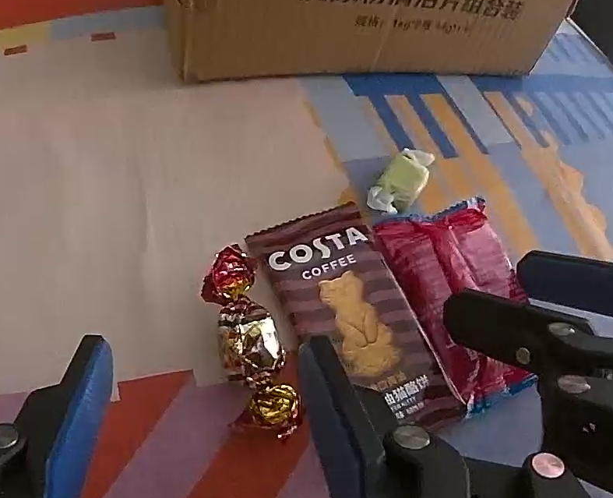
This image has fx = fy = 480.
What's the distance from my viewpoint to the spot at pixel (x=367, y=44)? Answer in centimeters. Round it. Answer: ~22 centimeters
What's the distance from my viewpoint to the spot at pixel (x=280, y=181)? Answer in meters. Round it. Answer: ~0.20 meters
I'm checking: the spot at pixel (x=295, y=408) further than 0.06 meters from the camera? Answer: Yes
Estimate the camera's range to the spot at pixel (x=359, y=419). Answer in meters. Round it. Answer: ~0.09 meters
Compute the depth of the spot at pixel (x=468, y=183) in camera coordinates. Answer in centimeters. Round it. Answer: ~22 centimeters
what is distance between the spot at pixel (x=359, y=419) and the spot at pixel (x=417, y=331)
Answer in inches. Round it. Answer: ~3 inches
